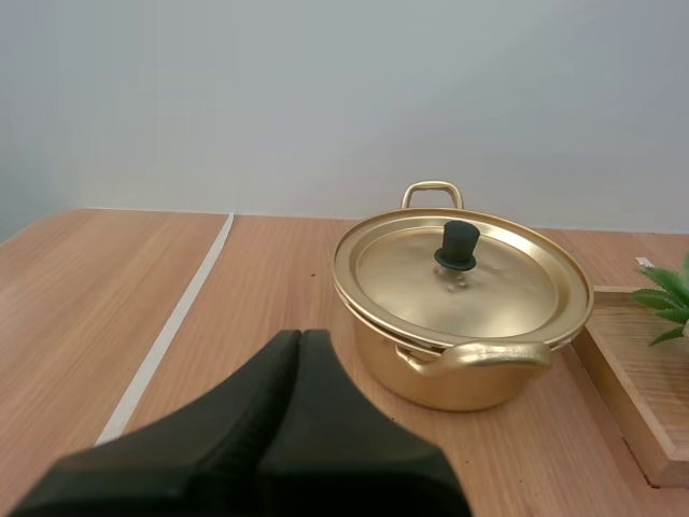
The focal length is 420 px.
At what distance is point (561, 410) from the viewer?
279mm

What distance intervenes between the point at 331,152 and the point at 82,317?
28.4cm

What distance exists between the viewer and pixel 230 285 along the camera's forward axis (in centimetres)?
38.4

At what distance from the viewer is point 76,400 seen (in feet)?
0.881

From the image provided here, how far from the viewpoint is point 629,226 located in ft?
1.630

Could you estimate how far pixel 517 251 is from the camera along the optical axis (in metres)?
0.315

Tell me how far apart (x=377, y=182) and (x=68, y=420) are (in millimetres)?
355

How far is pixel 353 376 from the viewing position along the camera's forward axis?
11.67 inches

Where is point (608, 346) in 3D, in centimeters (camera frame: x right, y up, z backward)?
(19.7, -6.8, -31.9)

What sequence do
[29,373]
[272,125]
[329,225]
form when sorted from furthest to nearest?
[329,225]
[272,125]
[29,373]

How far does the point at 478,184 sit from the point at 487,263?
0.211m

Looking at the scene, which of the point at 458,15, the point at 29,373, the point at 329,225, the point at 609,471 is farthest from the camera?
the point at 329,225

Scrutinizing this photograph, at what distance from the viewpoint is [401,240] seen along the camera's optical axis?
323mm

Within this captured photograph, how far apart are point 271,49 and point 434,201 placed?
237mm

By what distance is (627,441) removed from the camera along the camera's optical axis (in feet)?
0.845

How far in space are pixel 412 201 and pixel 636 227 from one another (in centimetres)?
27.2

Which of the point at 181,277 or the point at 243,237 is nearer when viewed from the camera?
the point at 181,277

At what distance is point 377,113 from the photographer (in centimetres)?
43.7

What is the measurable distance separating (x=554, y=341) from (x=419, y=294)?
8.0 cm

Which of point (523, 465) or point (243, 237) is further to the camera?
point (243, 237)

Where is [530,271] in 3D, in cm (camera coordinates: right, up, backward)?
(12.4, -1.0, -29.0)

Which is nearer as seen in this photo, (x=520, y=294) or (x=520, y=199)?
(x=520, y=294)

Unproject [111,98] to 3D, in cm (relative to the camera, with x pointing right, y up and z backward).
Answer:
(-25.3, 16.7, -43.5)
